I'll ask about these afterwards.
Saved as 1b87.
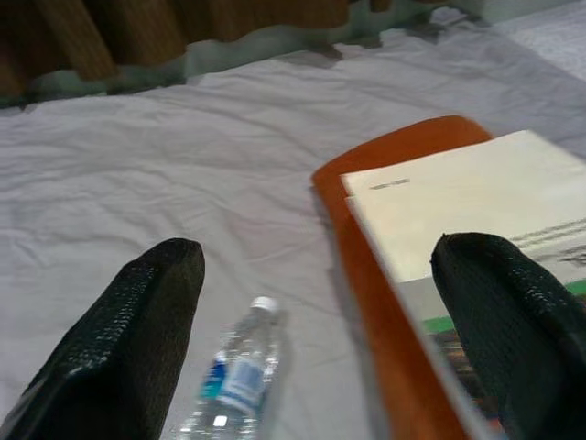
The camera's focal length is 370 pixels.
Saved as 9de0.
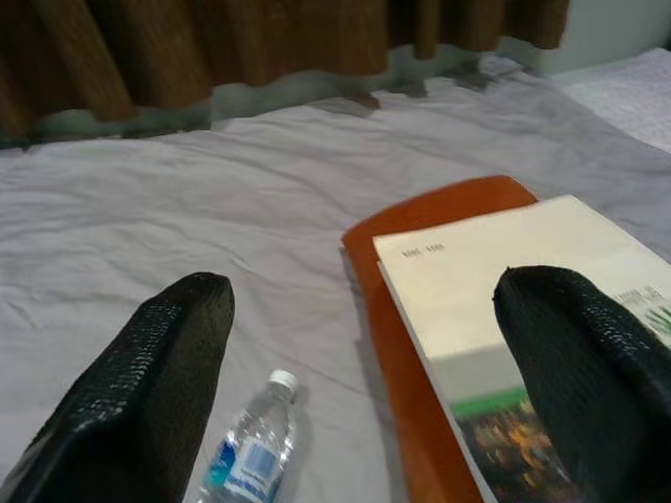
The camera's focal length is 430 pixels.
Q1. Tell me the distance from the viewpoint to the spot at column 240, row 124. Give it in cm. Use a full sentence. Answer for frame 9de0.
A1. The spot at column 240, row 124 appears at a camera distance of 92.1 cm.

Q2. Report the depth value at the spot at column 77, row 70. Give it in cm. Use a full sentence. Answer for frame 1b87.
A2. In camera coordinates, the spot at column 77, row 70 has a depth of 80.2 cm.

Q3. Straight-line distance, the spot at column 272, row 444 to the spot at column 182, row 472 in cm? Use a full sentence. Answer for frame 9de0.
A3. From the spot at column 272, row 444 to the spot at column 182, row 472 it is 30.8 cm.

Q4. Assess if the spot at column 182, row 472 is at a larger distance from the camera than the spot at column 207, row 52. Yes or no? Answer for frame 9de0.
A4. no

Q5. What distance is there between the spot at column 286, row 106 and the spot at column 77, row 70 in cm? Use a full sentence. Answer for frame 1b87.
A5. The 3D distance between the spot at column 286, row 106 and the spot at column 77, row 70 comes to 46.4 cm.

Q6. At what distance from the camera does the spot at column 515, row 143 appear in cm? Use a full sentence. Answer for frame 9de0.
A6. The photo places the spot at column 515, row 143 at a depth of 76.5 cm.

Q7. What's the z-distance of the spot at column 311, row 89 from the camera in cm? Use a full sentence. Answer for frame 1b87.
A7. The distance from the camera to the spot at column 311, row 89 is 80.8 cm.

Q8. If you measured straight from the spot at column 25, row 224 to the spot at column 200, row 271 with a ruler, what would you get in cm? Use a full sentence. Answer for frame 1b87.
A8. Going straight from the spot at column 25, row 224 to the spot at column 200, row 271 covers 62.8 cm.

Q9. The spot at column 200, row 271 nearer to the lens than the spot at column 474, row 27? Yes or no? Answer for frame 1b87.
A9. yes

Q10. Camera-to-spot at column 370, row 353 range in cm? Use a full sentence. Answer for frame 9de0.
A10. The distance from the camera to the spot at column 370, row 353 is 45.3 cm.

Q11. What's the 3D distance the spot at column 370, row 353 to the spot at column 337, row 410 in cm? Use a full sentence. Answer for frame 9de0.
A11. The vector from the spot at column 370, row 353 to the spot at column 337, row 410 has a length of 7.3 cm.

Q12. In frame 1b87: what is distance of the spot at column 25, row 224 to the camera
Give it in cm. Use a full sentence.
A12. From the lens, the spot at column 25, row 224 is about 58.6 cm away.

